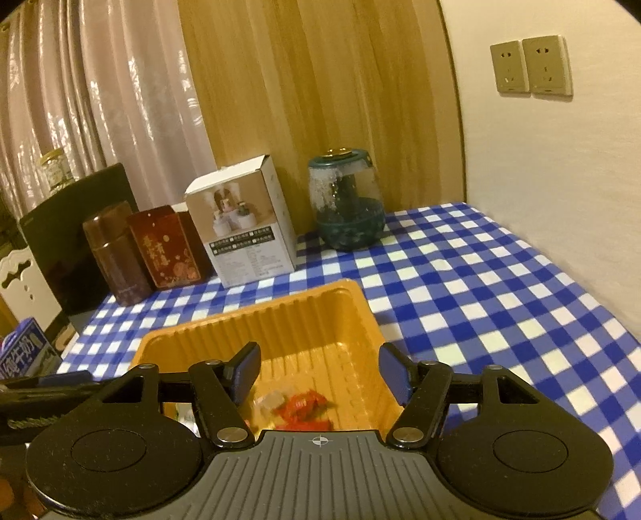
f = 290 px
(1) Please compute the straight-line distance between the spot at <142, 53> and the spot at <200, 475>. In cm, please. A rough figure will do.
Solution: 167
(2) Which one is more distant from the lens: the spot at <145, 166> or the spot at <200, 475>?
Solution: spot at <145, 166>
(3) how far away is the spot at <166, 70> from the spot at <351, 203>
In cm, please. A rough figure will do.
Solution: 130
